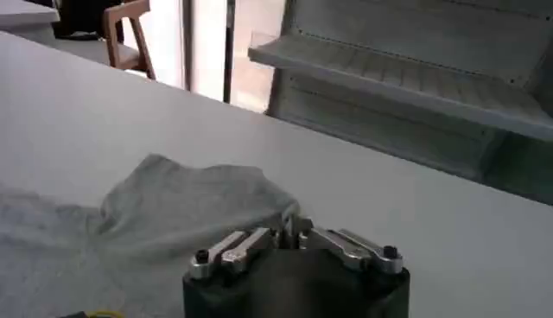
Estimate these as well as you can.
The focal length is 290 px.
- the spot at pixel (x=487, y=79) further from lens than the spot at pixel (x=177, y=25)
= No
- What's the depth to the spot at pixel (x=266, y=52)? Give it in cm.
= 82.7
- Please tell me the depth of the spot at pixel (x=490, y=146) as seen from the camera. Give it in cm.
= 110.1
- The spot at pixel (x=413, y=126) or the spot at pixel (x=468, y=45): which one is nearer the camera?
= spot at pixel (x=468, y=45)
